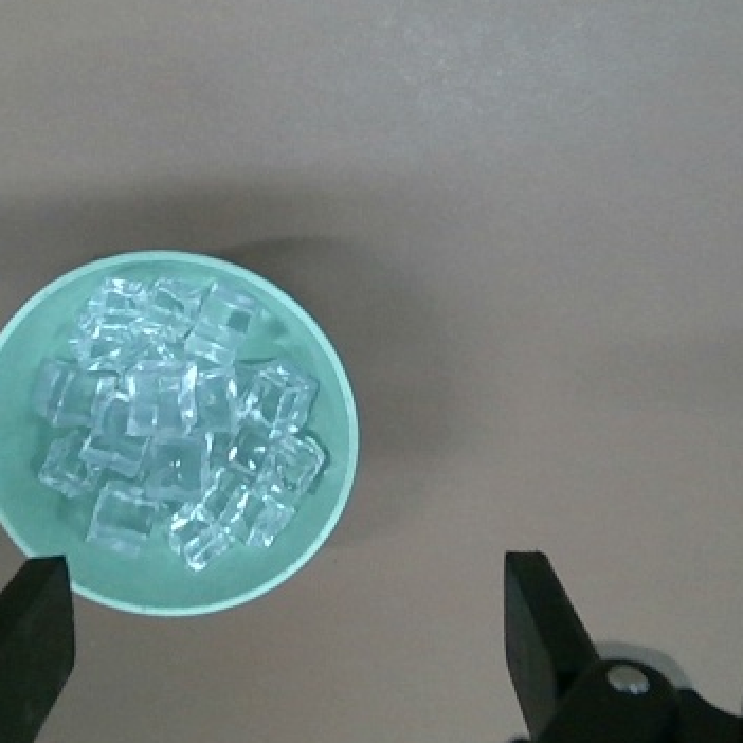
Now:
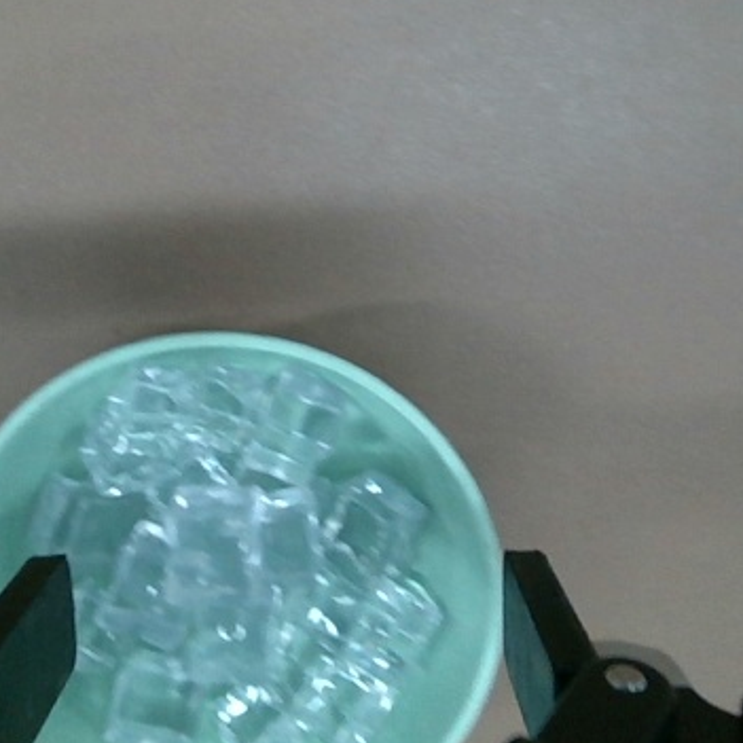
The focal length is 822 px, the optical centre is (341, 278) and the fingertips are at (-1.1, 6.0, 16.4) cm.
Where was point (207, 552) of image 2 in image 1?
[157, 405]
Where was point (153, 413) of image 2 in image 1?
[120, 309]
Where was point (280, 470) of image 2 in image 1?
[212, 355]
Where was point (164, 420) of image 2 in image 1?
[128, 314]
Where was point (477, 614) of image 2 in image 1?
[344, 453]
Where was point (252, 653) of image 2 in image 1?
[191, 483]
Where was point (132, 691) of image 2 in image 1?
[106, 509]
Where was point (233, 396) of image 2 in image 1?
[178, 301]
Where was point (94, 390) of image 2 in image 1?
[76, 294]
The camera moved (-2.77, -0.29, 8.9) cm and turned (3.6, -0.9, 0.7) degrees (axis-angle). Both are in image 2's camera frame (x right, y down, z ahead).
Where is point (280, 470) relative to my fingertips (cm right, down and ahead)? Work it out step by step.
Match in image 1: (212, 355)
Lens distortion: small
Corrected for the turn = (212, 355) rotated by (-3.6, 0.9, -0.7) degrees = (226, 409)
Parallax in y = 409 − 470 = -61 px
Pixels from centre = 409 − 278 = 131 px
Depth = (focal length × move down − pixels from centre × move ahead) ÷ parallax = (822 × (-0.29) − 131 × 8.9) ÷ (-61) = (-238.38 − 1165.9) ÷ (-61) = -1404.28 ÷ (-61) = 23.0 cm
Right of the camera = (x − centre x) × depth ÷ focal length = (280 − 341) × 23.0 ÷ 822 = -1.7 cm
Down from the camera = (y − centre y) × depth ÷ focal length = (470 − 278) × 23.0 ÷ 822 = 5.4 cm
From the fingertips = (right, down, depth) − fingertips = (-1.7, 5.4, 23.0) − (-1.1, 6.0, 16.4) = (-0.6, -0.6, 6.6) cm
Between the fingers? no
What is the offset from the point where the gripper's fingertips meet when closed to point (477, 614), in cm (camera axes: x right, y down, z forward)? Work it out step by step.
Match in image 1: (344, 453)
Lens distortion: small
Corrected for the turn = (344, 453) rotated by (-3.6, 0.9, -0.7) degrees = (360, 508)
Parallax in x = 360 − 477 = -117 px
Pixels from centre = 360 − 341 = 19 px
Depth = (focal length × move right − pixels from centre × move ahead) ÷ parallax = (822 × (-2.77) − 19 × 8.9) ÷ (-117) = (-2276.94 − 169.1) ÷ (-117) = -2446.04 ÷ (-117) = 20.9 cm
Right of the camera = (x − centre x) × depth ÷ focal length = (477 − 341) × 20.9 ÷ 822 = 3.5 cm
Down from the camera = (y − centre y) × depth ÷ focal length = (614 − 278) × 20.9 ÷ 822 = 8.5 cm
From the fingertips = (right, down, depth) − fingertips = (3.5, 8.5, 20.9) − (-1.1, 6.0, 16.4) = (4.6, 2.5, 4.5) cm
Between the fingers? no
